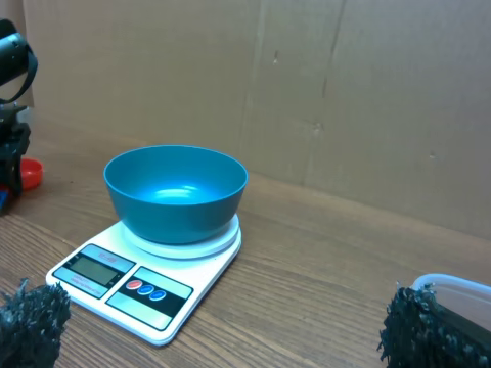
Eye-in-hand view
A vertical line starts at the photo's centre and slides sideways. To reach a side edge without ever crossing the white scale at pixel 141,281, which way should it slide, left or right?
right
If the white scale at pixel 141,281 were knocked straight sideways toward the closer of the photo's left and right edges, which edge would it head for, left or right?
left
